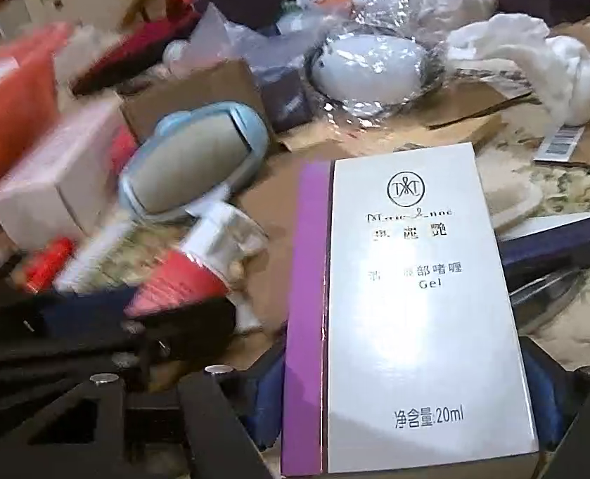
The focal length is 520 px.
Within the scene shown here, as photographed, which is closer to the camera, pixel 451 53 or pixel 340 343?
pixel 340 343

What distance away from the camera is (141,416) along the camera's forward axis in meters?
0.09

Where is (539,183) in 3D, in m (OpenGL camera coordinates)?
(0.108, 0.025, -0.217)

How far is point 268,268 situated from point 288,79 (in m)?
0.13

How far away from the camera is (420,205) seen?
139mm

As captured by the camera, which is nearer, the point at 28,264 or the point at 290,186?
the point at 290,186

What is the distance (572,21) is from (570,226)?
0.27m

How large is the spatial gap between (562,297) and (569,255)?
0.051 ft

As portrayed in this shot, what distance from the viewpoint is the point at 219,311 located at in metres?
0.18

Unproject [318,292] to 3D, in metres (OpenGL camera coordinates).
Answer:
(0.005, -0.013, -0.128)

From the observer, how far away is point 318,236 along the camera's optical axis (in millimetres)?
140

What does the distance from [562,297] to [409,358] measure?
3.46 inches

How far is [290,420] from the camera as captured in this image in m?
0.11

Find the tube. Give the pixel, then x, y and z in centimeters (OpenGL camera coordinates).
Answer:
[182,281], at (-4.1, -1.5, -18.9)

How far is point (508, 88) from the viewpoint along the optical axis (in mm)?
280

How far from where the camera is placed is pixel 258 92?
0.927 ft

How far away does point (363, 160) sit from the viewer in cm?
15.6

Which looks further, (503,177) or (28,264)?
(28,264)
